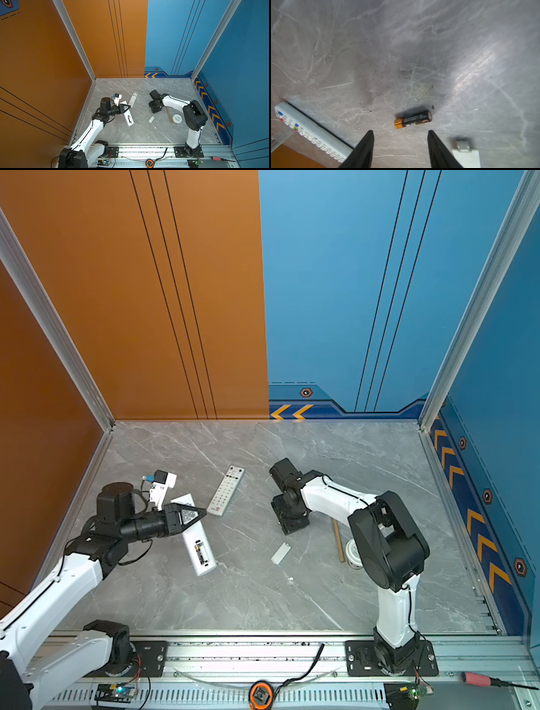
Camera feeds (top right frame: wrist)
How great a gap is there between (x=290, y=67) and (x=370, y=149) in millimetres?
141

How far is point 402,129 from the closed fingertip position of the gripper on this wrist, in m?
0.03

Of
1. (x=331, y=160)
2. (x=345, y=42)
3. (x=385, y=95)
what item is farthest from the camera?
(x=331, y=160)

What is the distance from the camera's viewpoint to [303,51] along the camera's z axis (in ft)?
0.33

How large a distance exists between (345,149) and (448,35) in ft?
0.85

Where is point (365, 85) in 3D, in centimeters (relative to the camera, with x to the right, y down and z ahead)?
(-4.0, 0.4, 10.2)

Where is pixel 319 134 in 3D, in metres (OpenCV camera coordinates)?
(-0.160, 0.096, 0.182)

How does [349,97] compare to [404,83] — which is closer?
[404,83]

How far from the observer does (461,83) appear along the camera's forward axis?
0.239 feet

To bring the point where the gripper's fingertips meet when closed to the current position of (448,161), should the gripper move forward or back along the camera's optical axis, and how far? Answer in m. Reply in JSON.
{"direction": "back", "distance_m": 0.036}

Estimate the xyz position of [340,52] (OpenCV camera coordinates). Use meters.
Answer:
(-0.058, -0.026, 0.088)

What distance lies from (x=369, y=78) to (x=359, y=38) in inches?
1.40

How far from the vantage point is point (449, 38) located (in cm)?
6.0

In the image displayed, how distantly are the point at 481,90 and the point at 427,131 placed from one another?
7.3 cm

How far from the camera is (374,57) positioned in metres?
0.08

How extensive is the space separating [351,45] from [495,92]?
0.12 metres

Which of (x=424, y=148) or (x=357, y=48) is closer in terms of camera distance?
(x=357, y=48)

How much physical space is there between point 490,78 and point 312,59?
165mm

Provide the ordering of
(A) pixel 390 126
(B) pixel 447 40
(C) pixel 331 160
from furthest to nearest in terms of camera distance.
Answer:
1. (C) pixel 331 160
2. (A) pixel 390 126
3. (B) pixel 447 40

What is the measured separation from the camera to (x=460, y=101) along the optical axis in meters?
0.08

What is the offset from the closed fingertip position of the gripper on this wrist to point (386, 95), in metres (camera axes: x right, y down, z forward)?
(-0.016, -0.036, 0.007)

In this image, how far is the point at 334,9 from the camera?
0.07 metres

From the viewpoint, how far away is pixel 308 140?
11.42 inches

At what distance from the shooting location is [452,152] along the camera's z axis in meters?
0.10

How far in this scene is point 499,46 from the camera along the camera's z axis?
0.06 m

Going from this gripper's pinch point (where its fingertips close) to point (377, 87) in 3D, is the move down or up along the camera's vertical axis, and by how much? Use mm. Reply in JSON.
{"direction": "up", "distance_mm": 45}

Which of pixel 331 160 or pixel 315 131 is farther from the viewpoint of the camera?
pixel 331 160
